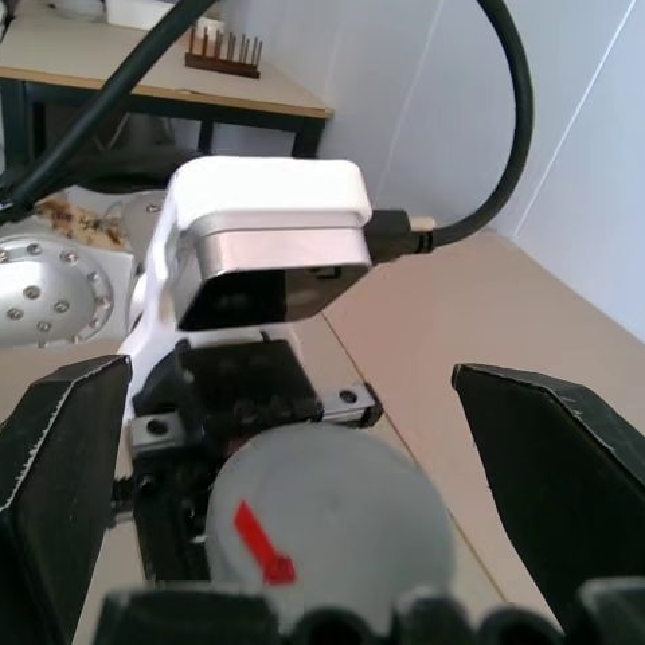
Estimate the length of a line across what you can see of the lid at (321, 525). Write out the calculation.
Real span ≈ 4.8 cm
Edge pixels: (206, 519), (453, 533)
Span in the image = √((453 - 206)² + (533 - 519)²) = 247 px
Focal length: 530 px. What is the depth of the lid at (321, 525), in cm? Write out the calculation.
Distance = focal length · real span / span in the image = 530 · 4.8 / 247 = 10.3 cm
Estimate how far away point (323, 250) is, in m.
0.115
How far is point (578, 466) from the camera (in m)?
0.070
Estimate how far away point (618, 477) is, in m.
0.063
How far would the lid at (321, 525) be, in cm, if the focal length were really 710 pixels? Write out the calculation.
Distance = focal length · real span / span in the image = 710 · 4.8 / 247 = 13.8 cm
